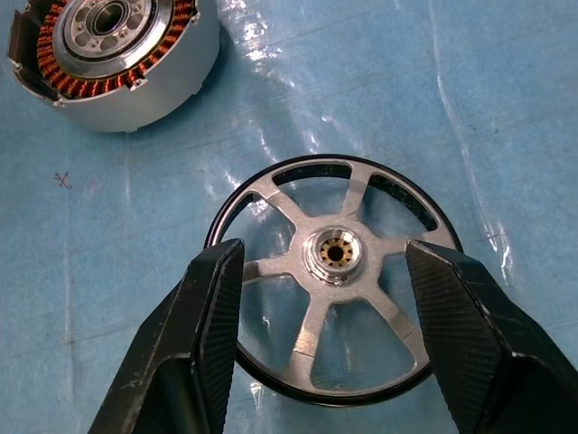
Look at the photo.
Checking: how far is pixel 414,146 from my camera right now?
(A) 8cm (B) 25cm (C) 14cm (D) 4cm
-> (C) 14cm
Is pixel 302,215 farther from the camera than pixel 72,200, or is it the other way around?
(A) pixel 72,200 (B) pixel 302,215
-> (A) pixel 72,200
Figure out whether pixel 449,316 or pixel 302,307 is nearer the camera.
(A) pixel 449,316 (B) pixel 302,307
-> (A) pixel 449,316
